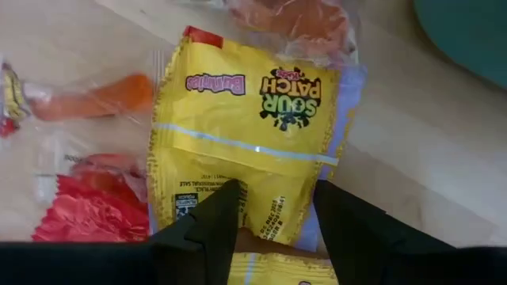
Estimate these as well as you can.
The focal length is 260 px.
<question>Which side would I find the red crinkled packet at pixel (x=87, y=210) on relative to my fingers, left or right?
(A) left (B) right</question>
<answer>A</answer>
